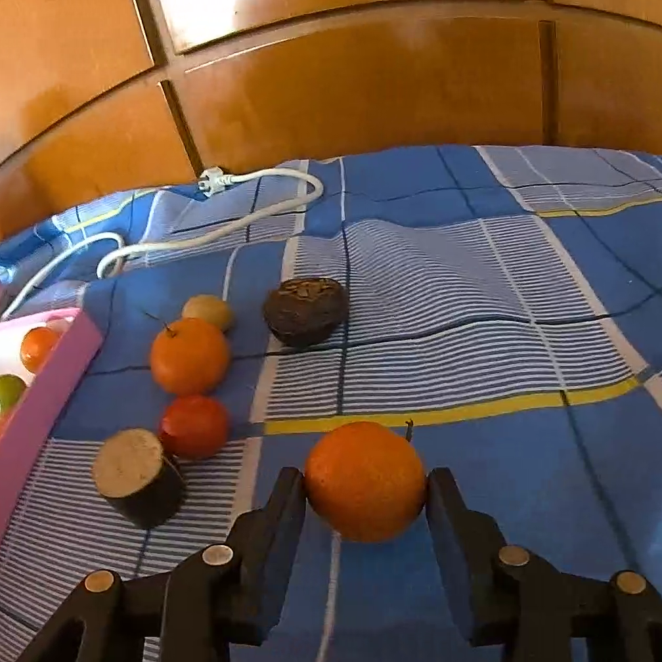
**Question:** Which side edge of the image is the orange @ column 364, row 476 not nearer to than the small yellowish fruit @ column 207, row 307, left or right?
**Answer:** Left.

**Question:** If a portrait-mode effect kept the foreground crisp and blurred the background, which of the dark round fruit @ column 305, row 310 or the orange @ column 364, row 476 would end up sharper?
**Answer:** The orange.

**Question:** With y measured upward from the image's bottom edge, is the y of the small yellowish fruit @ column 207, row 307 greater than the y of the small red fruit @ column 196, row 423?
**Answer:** Yes.

